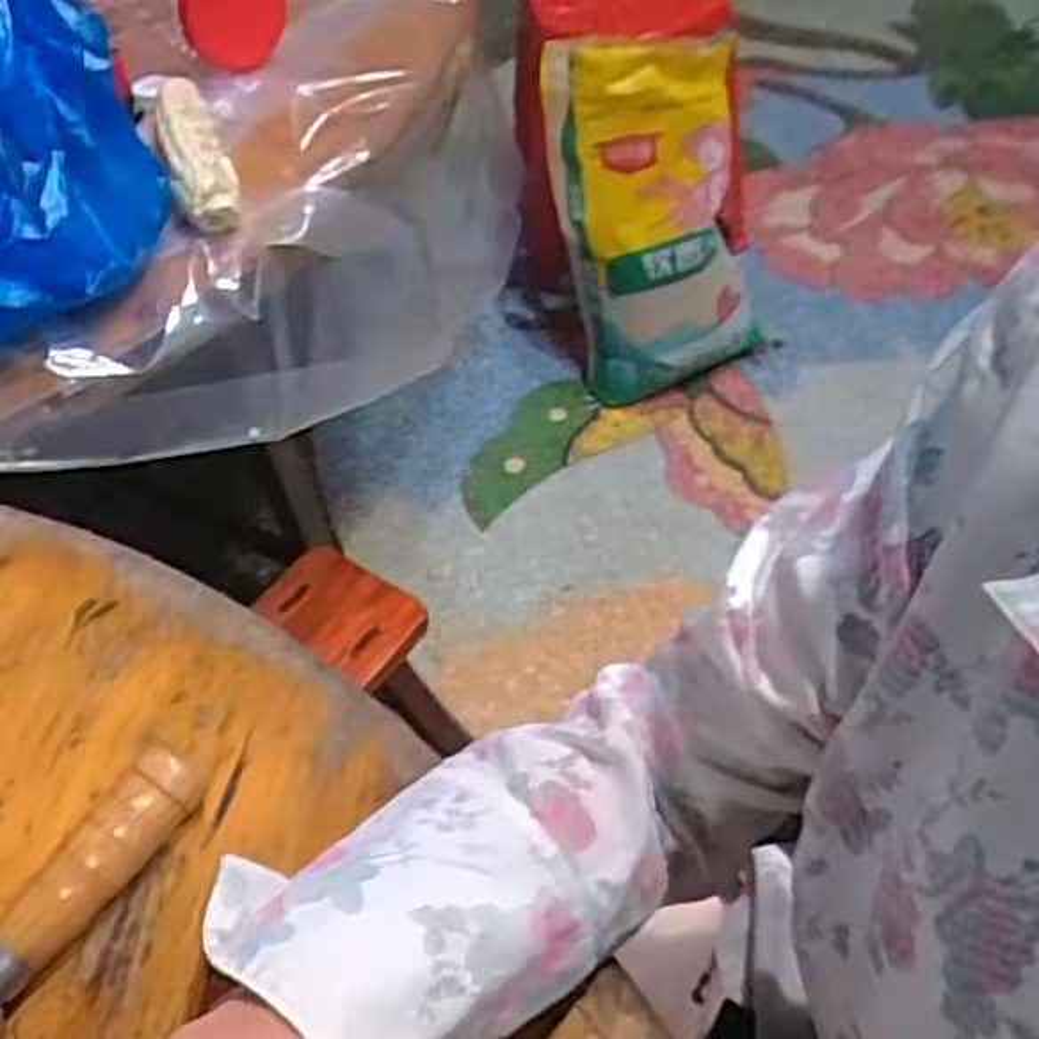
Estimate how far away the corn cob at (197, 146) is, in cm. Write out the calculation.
Edges: (169, 77), (221, 233)
Physical size ≈ 11.6 cm
Size in pixels = √((221 − 169)² + (233 − 77)²) = 164 px
Focal length ≈ 1070 px
Depth = focal length × physical size ÷ size in pixels = 1070 × 11.6 ÷ 164 = 75.7 cm
